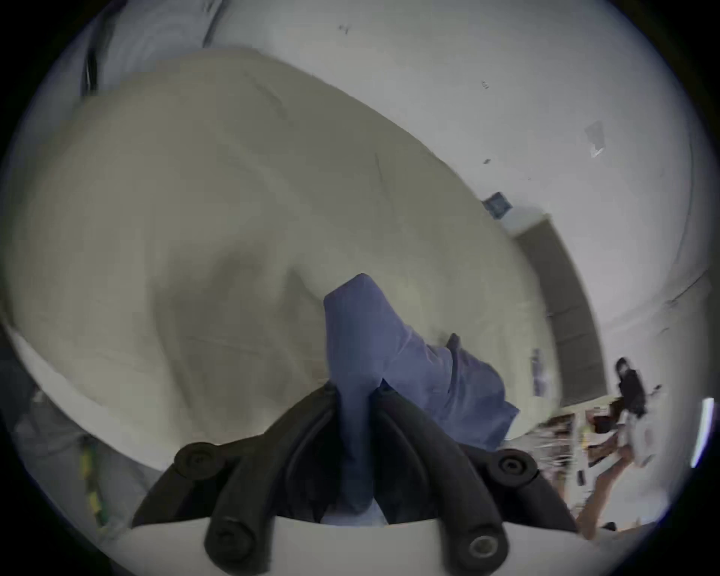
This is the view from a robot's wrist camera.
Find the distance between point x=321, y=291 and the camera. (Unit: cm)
24.8

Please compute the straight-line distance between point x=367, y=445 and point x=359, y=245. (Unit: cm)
26.3

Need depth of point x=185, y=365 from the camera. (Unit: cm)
14.8

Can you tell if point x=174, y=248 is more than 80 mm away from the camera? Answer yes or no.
Yes.

